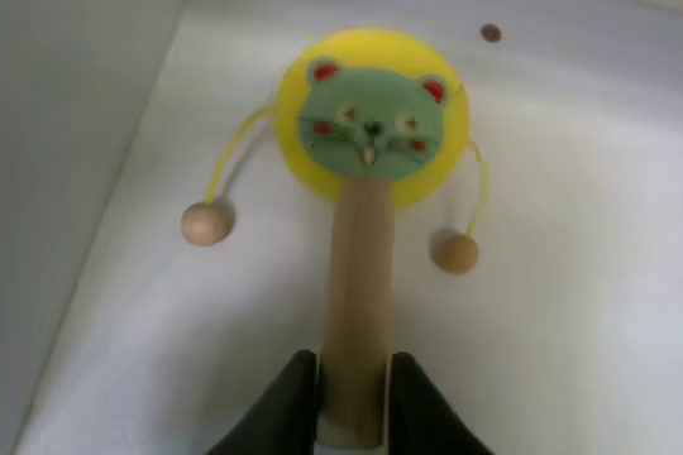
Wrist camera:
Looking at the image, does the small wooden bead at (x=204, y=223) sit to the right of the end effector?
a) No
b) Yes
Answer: a
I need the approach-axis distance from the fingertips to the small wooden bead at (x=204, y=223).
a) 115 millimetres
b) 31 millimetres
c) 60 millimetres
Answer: b
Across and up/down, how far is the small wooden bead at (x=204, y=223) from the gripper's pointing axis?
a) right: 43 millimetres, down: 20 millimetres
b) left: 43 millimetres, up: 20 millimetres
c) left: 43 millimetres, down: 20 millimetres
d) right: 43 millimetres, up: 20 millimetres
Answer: b
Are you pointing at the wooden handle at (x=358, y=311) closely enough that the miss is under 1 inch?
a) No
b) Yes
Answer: b
